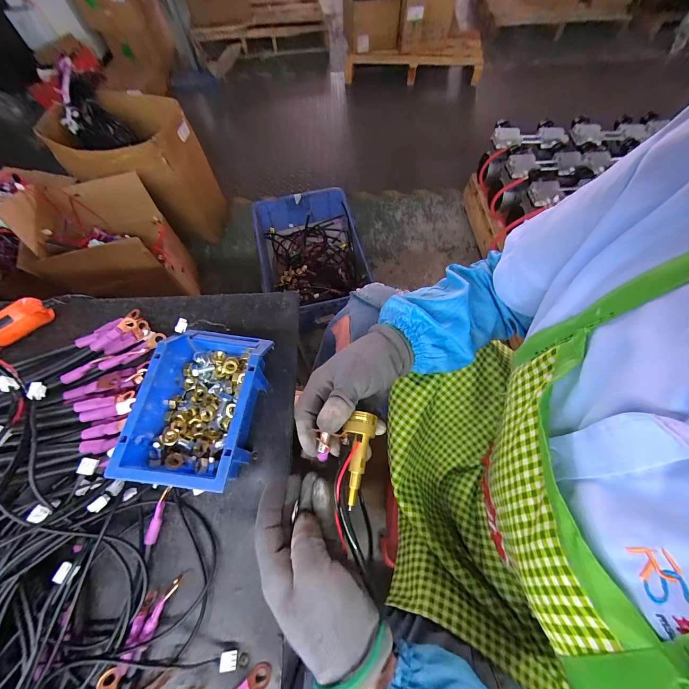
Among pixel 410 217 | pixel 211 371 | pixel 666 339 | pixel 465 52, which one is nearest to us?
pixel 666 339

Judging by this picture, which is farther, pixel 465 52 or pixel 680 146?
pixel 465 52

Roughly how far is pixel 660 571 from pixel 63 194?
5.252 ft

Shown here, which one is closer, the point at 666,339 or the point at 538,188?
the point at 666,339

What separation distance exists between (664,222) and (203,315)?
488mm

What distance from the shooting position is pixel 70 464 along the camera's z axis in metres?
0.33

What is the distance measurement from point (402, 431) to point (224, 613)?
0.859ft

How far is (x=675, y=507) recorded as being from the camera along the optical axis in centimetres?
14.6

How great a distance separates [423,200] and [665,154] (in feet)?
5.13

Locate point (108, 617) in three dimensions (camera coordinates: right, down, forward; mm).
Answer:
(-238, 276, 302)

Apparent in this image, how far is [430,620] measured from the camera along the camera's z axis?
0.31m

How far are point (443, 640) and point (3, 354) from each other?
64.7 cm

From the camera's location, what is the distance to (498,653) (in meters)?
0.29

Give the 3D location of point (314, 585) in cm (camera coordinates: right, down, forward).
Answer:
(-2.2, 17.5, 21.7)

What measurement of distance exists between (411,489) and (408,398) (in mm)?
117

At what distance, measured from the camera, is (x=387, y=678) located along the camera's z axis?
0.680 ft

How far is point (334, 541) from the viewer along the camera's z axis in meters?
0.28

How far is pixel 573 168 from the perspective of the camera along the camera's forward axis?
115.2 cm

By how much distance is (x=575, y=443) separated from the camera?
199 millimetres

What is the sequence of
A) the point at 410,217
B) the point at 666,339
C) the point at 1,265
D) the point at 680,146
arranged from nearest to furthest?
the point at 666,339, the point at 680,146, the point at 1,265, the point at 410,217

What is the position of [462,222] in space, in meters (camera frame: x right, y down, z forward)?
(0.595, -0.616, 1.511)

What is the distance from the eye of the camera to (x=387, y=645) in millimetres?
218

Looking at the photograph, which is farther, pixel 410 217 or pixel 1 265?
pixel 410 217
